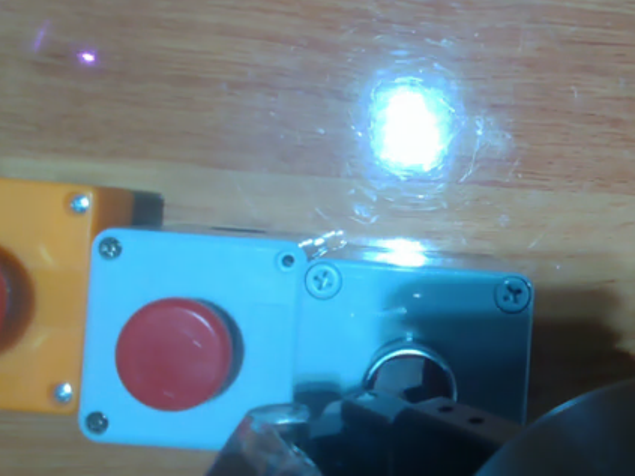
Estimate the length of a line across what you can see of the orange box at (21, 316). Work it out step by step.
Actual span ≈ 7.7 cm
Endpoints: (14, 409), (32, 182)
Span in pixels = √((32 - 14)² + (409 - 182)²) = 228 px
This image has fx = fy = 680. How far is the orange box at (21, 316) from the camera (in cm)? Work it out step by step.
Depth = focal length · actual span / span in pixels = 680 · 7.7 / 228 = 23.0 cm
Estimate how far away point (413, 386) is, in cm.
20.3
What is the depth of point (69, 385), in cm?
23.2
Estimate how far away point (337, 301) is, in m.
0.213
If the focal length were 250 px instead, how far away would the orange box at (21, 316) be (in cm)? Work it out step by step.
Depth = focal length · actual span / span in pixels = 250 · 7.7 / 228 = 8.4 cm
